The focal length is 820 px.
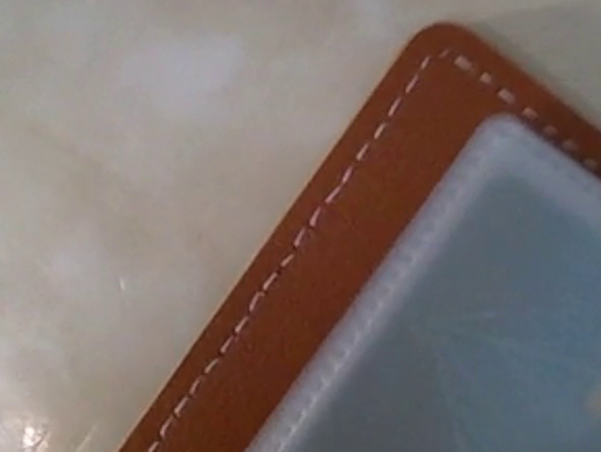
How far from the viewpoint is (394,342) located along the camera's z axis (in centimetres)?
9.0

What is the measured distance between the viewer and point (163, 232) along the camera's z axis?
97 mm

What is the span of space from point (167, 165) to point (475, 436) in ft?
0.154

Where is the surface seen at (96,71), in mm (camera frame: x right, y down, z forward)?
(-23, -18, 96)

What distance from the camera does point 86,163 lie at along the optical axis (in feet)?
0.316

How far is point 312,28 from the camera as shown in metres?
0.096

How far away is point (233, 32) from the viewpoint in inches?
3.77

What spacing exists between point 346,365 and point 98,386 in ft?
0.101

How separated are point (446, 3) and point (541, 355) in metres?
0.042

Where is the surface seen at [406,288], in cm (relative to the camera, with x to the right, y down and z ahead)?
(1.2, 0.7, 9.0)

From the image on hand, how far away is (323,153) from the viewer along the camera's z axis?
97mm

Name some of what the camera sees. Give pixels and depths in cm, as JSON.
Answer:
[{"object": "grey-blue sleeve", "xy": [558, 407], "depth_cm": 9.0}, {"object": "open card holder", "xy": [267, 323], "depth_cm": 9.7}]

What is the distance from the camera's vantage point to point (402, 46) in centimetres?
9.6

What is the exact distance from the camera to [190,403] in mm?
97

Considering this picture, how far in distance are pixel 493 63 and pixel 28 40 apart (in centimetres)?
5.4
